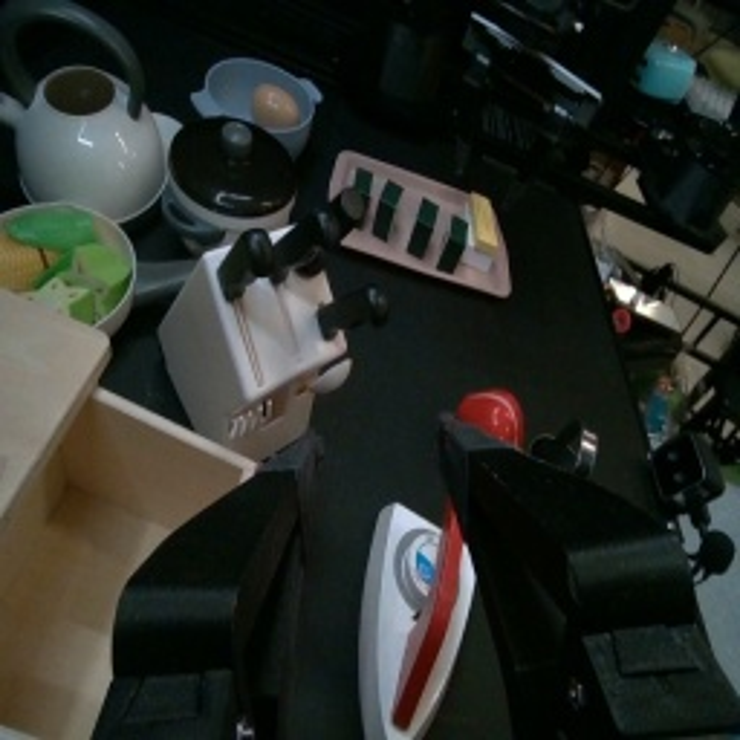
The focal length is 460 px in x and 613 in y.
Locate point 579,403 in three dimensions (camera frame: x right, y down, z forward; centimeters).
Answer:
(17.7, 1.9, 38.3)

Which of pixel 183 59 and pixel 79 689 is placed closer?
pixel 79 689

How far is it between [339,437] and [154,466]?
5.02 inches

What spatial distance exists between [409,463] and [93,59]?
40.2 centimetres

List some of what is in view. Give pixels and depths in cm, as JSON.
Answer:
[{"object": "red-and-white iron", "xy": [409, 614], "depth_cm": 24.1}, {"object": "black lid", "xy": [250, 174], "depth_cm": 31.8}]

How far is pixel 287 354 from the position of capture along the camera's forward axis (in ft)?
0.654

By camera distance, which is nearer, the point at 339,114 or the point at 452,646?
the point at 452,646

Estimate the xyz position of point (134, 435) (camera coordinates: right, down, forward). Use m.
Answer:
(-0.098, 0.019, 0.187)

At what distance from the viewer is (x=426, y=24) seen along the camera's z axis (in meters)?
0.472

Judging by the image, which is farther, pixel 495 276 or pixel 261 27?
pixel 261 27

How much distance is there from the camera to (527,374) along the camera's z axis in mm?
381

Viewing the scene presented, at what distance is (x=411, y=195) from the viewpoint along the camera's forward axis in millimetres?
458

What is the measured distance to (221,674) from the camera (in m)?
0.069

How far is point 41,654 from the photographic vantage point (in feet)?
0.652

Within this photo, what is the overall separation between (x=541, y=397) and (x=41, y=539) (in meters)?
0.342

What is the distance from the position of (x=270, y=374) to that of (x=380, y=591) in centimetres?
11.2

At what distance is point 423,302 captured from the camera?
386 millimetres

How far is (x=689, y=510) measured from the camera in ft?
1.119
